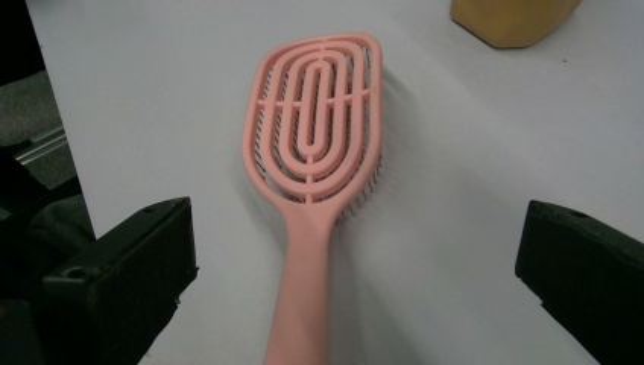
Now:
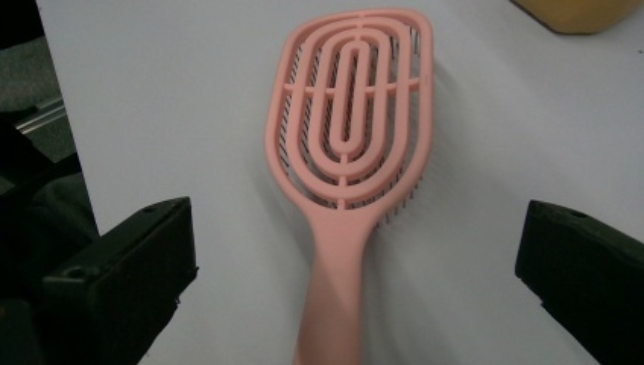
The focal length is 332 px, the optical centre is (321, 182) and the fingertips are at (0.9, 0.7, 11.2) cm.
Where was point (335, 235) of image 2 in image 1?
[304, 225]
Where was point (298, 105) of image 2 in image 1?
[270, 117]
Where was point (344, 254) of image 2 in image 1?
[312, 242]
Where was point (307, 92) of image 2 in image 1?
[277, 105]
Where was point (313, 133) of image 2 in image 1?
[283, 140]
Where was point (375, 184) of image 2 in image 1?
[337, 179]
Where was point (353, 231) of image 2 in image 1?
[319, 221]
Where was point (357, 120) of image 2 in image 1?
[320, 127]
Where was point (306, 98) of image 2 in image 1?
[276, 110]
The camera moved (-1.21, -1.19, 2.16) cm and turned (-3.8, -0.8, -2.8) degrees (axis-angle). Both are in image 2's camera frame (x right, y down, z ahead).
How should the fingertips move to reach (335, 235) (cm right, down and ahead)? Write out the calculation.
Match in image 1: (304, 225)
Lens distortion: small
With the camera's turn undone = (304, 225) rotated by (3.8, 0.8, 2.8) degrees = (307, 202)
Parallax in y = 202 − 235 = -33 px
Pixels from centre = 202 − 182 = 20 px
Depth = (focal length × move down − pixels from centre × move ahead) ÷ parallax = (332 × (-1.19) − 20 × 2.16) ÷ (-33) = (-395.08 − 43.2) ÷ (-33) = -438.28 ÷ (-33) = 13.3 cm
Right of the camera = (x − centre x) × depth ÷ focal length = (335 − 321) × 13.3 ÷ 332 = 0.6 cm
Down from the camera = (y − centre y) × depth ÷ focal length = (235 − 182) × 13.3 ÷ 332 = 2.1 cm
From the fingertips = (right, down, depth) − fingertips = (0.6, 2.1, 13.3) − (0.9, 0.7, 11.2) = (-0.3, 1.4, 2.1) cm
Between the fingers? no
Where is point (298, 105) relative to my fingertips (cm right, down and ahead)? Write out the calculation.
Match in image 1: (270, 117)
Lens distortion: small
With the camera's turn undone = (270, 117) rotated by (3.8, 0.8, 2.8) degrees = (278, 92)
Parallax in x = 278 − 298 = -20 px
Pixels from centre = 278 − 321 = -43 px
Depth = (focal length × move right − pixels from centre × move ahead) ÷ parallax = (332 × (-1.21) − (-43) × 2.16) ÷ (-20) = (-401.72 − (-92.88)) ÷ (-20) = -308.84 ÷ (-20) = 15.4 cm
Right of the camera = (x − centre x) × depth ÷ focal length = (298 − 321) × 15.4 ÷ 332 = -1.1 cm
Down from the camera = (y − centre y) × depth ÷ focal length = (105 − 182) × 15.4 ÷ 332 = -3.6 cm
From the fingertips = (right, down, depth) − fingertips = (-1.1, -3.6, 15.4) − (0.9, 0.7, 11.2) = (-2.0, -4.3, 4.2) cm
Between the fingers? no
